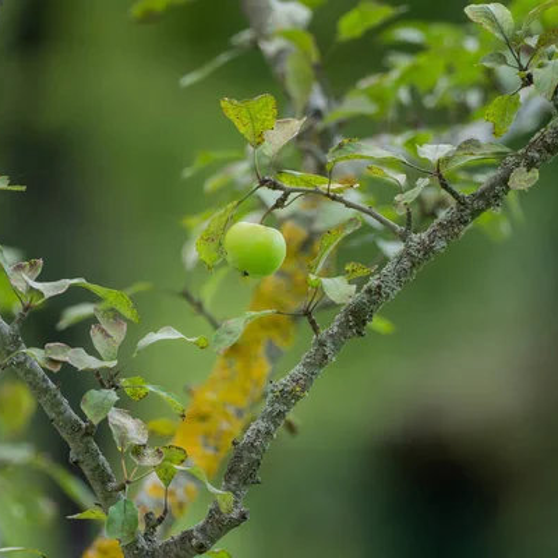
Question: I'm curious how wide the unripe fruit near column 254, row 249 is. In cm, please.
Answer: 4.1 cm

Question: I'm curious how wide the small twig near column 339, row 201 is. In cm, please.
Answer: 0.5 cm

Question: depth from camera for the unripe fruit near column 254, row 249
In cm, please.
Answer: 92.2 cm

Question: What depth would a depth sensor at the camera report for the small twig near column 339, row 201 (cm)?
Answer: 92.0 cm

